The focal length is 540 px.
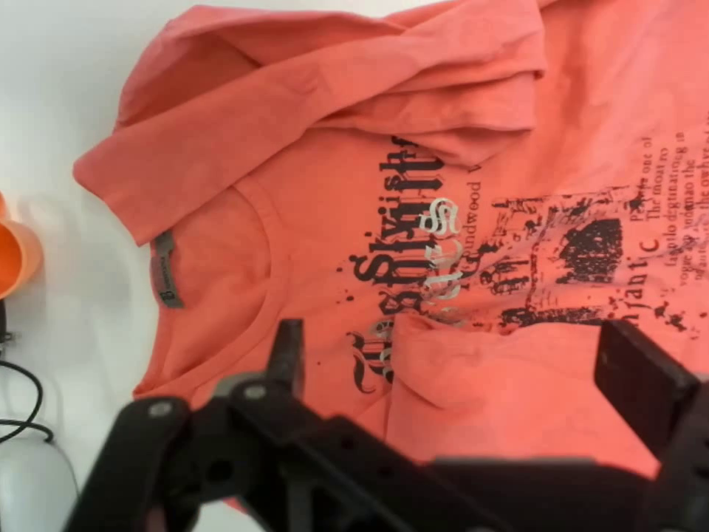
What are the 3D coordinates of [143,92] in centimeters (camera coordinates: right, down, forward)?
(-12.7, -10.4, 32.3)

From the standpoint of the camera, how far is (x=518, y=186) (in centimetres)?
34.3

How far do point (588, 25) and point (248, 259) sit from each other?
25.6 centimetres

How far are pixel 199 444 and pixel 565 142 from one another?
29.2cm

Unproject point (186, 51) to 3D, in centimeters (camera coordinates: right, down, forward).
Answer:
(-9.8, -12.5, 31.5)

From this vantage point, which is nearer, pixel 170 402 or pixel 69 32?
pixel 170 402

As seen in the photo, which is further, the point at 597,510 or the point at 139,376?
the point at 139,376

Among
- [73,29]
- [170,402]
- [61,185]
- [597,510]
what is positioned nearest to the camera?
[597,510]

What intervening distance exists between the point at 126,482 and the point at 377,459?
0.135ft

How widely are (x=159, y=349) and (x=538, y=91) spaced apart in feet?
1.02

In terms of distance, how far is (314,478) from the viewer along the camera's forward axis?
0.09m

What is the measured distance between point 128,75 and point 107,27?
0.03 meters

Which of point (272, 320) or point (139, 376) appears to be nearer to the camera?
point (272, 320)

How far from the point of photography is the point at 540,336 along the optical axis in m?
0.35

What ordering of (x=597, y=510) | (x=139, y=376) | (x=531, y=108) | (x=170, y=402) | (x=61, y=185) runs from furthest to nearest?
(x=139, y=376)
(x=61, y=185)
(x=531, y=108)
(x=170, y=402)
(x=597, y=510)

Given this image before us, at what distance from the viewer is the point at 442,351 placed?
355 millimetres

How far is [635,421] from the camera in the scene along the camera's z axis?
13.9 cm

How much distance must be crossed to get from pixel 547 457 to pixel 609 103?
0.23 metres

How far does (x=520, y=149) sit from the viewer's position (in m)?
0.34

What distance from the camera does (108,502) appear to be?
84mm

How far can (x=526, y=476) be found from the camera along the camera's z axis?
93mm

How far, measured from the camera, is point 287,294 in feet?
1.24

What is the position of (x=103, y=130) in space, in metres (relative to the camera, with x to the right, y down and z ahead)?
(-0.171, -0.092, 0.364)
